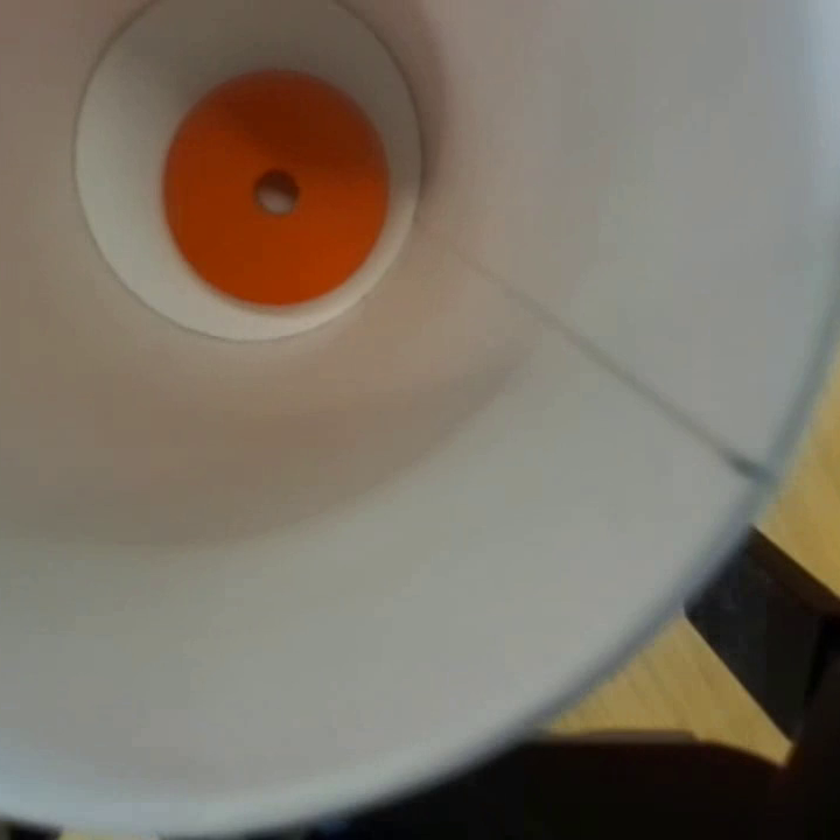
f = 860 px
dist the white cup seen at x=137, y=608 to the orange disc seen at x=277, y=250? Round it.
Somewhere around 8 cm.

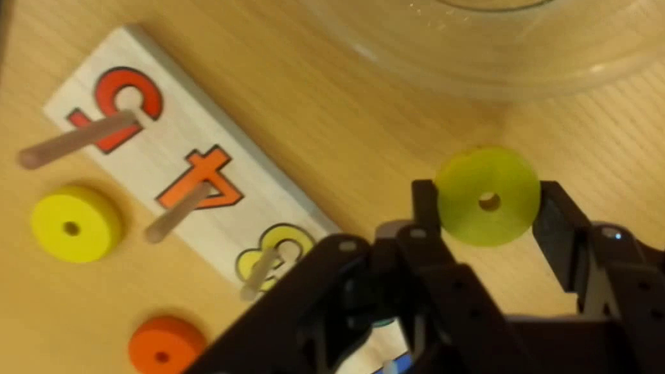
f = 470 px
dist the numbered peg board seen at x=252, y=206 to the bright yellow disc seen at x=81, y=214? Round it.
Somewhere around 8 cm.

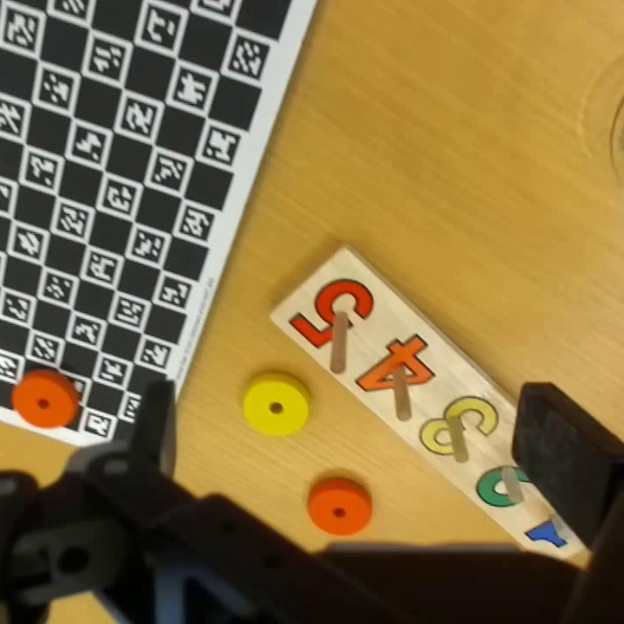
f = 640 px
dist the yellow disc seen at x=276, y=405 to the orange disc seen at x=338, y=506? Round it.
Somewhere around 7 cm.

